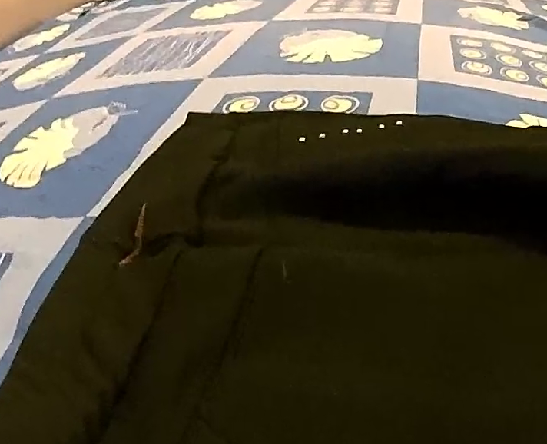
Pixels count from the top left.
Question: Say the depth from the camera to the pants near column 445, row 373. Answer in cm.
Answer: Estimated at 17.6 cm.

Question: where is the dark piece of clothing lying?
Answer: it's lying on top of the blue and white patterned sheet.

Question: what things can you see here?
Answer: dark garment, patterned bedsheet

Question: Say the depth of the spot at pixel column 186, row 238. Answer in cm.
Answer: Estimated at 25.5 cm.

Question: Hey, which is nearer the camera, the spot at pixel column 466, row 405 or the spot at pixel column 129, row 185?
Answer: The spot at pixel column 466, row 405.

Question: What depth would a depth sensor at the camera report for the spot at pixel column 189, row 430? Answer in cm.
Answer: It's 17.0 cm away.

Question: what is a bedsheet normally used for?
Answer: it's used to cover a mattress so people can sleep on it.

